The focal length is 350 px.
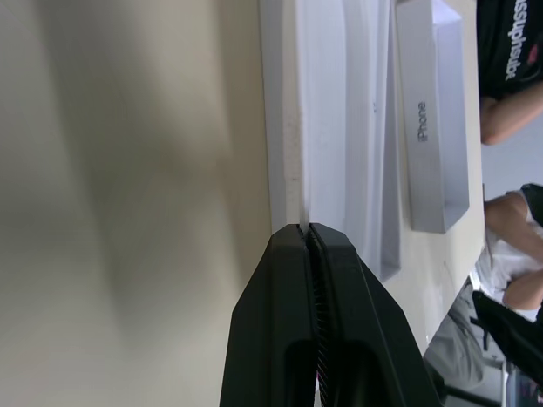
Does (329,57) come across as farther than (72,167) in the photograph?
Yes

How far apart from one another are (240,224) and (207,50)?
0.064m

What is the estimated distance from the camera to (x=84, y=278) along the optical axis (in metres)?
0.091

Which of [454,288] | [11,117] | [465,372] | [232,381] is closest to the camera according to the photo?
[232,381]

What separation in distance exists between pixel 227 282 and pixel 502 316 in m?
0.170

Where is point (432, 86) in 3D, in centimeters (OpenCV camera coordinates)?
(11.8, -8.6, 25.0)

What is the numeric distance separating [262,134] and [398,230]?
0.439 ft

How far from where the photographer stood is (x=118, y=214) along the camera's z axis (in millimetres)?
98

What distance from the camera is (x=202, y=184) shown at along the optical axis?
0.393 ft

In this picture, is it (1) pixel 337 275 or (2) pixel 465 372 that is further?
(2) pixel 465 372

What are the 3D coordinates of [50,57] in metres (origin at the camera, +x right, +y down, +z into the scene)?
(-0.054, -0.036, 0.083)

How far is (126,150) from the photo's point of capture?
0.099m

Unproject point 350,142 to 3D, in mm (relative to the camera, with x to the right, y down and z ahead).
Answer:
(40, -30, 171)

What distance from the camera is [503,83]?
0.839 meters

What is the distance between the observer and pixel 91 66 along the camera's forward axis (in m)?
0.090

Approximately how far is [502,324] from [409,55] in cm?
18.9

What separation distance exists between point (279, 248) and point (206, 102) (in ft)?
0.221

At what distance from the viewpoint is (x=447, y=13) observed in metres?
0.290

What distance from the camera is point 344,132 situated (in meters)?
0.167

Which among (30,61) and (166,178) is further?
(166,178)

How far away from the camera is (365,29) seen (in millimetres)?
177

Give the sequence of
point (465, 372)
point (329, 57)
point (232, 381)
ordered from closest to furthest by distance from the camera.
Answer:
point (232, 381) → point (329, 57) → point (465, 372)

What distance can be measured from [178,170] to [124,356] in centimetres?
5.9
